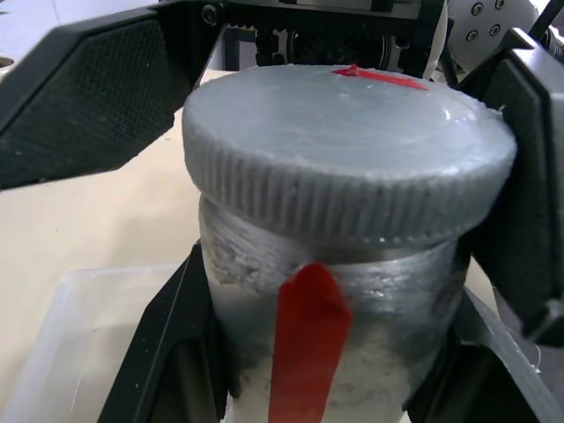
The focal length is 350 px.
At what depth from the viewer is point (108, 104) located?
64mm

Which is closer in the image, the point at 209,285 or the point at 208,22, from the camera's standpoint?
the point at 209,285

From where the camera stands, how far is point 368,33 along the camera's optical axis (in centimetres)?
9.7

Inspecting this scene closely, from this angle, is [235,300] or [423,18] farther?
[423,18]

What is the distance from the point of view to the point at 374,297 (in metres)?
0.054

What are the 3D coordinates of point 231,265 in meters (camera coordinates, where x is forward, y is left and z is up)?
(0.056, 0.008, -0.008)

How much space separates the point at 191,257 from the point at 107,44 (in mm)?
43

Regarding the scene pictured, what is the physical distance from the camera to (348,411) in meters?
0.061

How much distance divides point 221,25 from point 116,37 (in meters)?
0.037

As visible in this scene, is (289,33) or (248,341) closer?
(248,341)

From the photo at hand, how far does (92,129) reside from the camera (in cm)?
6.3

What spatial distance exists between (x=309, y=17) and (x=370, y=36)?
1.8 cm

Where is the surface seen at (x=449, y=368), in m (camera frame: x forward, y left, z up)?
(0.060, -0.029, -0.028)

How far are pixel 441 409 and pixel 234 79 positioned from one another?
72 millimetres

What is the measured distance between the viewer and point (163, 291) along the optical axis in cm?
6.8

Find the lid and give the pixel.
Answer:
(349,159)

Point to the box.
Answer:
(79, 339)

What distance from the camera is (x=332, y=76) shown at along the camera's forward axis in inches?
2.61

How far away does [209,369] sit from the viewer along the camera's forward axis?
0.198 ft
